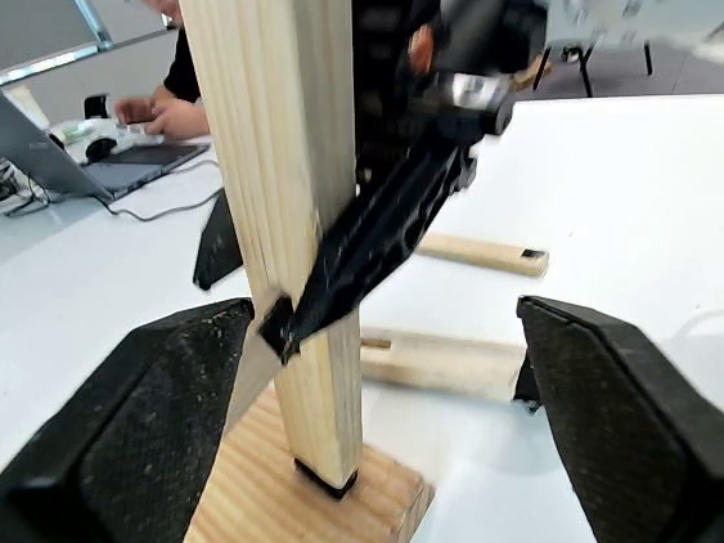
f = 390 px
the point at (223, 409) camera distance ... 3.4 inches.
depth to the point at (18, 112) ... 24.5 inches.
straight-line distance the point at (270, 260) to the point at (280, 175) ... 1.2 inches.
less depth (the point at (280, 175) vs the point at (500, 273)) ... The point at (280, 175).
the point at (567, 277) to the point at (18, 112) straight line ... 31.5 inches.
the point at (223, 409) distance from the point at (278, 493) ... 5.7 inches.
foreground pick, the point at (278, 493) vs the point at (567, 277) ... The point at (278, 493).
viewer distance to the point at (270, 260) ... 4.9 inches.
